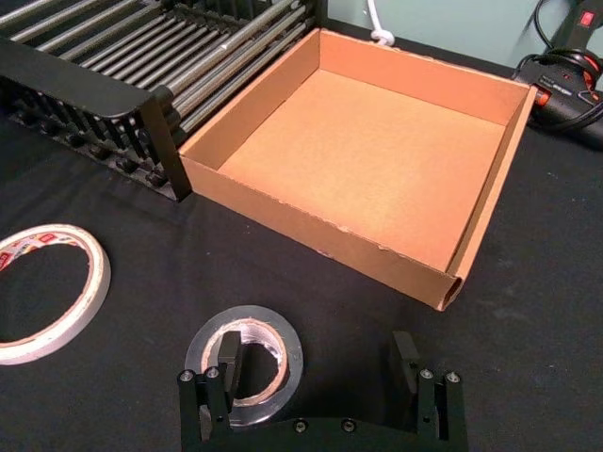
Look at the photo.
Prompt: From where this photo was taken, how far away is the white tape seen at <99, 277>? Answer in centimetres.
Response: Close to 23.0 centimetres.

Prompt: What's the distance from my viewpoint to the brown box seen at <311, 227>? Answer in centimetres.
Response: Approximately 23.4 centimetres.

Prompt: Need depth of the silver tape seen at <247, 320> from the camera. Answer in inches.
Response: Around 8.2 inches.

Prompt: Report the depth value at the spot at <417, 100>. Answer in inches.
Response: That's 13.9 inches.

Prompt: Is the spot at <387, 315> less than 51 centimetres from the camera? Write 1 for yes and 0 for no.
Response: 1

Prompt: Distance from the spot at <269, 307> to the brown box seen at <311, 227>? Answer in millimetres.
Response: Approximately 56 millimetres.

